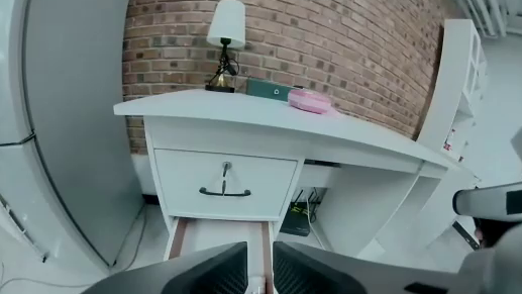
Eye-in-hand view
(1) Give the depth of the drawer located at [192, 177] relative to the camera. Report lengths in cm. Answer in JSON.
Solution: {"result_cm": 33.2}
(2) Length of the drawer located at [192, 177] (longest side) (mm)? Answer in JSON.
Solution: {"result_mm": 319}
